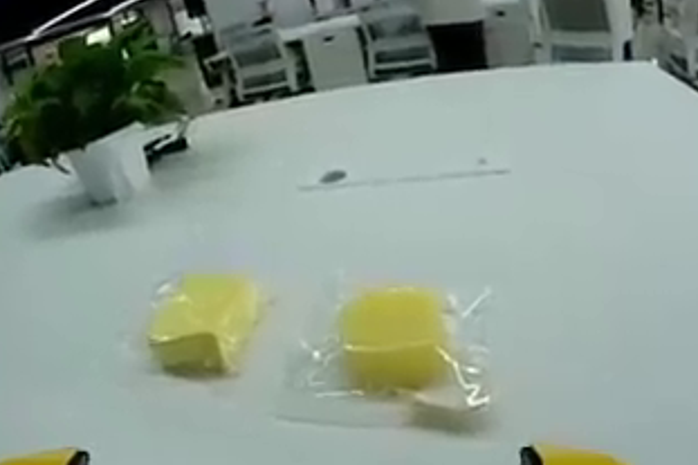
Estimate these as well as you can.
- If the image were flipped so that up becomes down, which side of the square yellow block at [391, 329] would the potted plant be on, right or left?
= left
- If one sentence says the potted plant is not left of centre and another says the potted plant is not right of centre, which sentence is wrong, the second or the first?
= the first
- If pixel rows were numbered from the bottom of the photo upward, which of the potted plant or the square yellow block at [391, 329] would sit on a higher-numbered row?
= the potted plant
